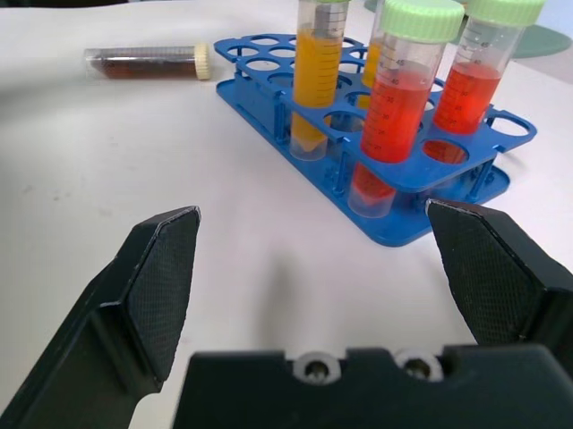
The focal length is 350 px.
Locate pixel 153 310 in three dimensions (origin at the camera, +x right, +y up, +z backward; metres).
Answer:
(-0.025, -0.019, -0.070)

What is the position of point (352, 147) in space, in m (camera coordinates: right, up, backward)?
(0.039, 0.037, -0.198)

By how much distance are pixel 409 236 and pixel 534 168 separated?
0.138 m

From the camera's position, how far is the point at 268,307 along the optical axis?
0.169 m

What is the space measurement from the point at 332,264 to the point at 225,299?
60 millimetres

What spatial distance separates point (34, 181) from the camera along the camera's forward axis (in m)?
0.233

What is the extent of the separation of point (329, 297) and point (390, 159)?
0.262ft

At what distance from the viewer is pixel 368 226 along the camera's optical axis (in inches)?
8.18

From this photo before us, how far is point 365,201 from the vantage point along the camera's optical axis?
20.9 centimetres

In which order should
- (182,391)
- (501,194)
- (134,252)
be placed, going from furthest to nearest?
(501,194) → (134,252) → (182,391)

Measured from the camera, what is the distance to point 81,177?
0.238 m

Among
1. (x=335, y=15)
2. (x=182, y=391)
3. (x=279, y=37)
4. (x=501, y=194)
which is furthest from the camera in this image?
(x=279, y=37)

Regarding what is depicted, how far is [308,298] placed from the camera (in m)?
0.174

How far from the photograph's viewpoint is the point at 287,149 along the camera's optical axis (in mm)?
266

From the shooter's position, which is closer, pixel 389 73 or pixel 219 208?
pixel 389 73

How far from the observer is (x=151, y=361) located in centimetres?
6.7

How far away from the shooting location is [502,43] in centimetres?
18.4

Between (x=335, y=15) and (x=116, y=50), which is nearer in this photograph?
(x=335, y=15)

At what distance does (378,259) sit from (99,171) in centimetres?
19.4

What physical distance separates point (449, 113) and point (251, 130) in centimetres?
15.1

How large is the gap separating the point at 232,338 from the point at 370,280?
2.99 inches

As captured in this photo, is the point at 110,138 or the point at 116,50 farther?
the point at 116,50

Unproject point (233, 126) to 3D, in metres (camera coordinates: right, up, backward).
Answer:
(-0.041, 0.074, -0.296)
